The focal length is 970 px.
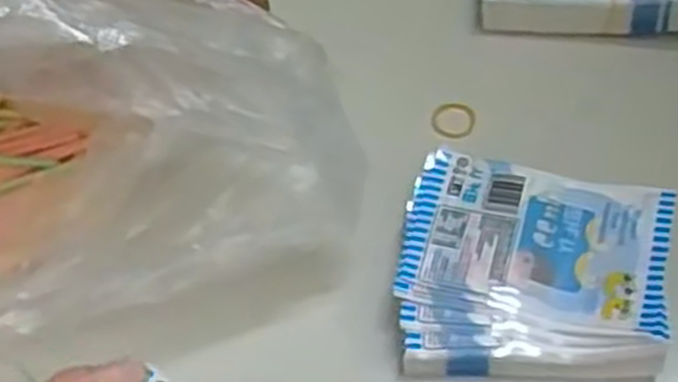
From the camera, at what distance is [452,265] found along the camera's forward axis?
1.326 feet

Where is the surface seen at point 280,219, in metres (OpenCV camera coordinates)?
(-0.025, 0.012, 0.407)

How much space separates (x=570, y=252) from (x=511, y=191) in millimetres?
37

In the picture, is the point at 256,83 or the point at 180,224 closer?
the point at 256,83

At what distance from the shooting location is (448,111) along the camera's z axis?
471mm

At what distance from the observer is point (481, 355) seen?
390mm

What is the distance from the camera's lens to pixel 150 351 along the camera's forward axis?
0.408 metres

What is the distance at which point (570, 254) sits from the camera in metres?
0.405

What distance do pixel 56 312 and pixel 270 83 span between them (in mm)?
137

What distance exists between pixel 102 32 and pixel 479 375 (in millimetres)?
211

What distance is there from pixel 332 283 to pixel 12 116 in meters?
0.180

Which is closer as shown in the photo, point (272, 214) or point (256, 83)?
point (256, 83)

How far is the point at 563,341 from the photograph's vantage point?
0.381 m

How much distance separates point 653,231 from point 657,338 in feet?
0.153

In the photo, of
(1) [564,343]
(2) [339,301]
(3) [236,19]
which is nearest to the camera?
(3) [236,19]

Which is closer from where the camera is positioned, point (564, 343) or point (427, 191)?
point (564, 343)

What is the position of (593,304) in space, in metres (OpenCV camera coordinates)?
(0.103, 0.046, 0.390)

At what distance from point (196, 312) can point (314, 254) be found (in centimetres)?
5.5

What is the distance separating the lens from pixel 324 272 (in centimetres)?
41.6

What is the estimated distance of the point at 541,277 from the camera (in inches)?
15.72

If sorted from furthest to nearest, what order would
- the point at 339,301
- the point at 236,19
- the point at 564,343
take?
the point at 339,301
the point at 564,343
the point at 236,19

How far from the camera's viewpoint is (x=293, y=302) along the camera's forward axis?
16.37 inches

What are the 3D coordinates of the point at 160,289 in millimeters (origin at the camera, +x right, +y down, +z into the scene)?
(-73, 41, 402)
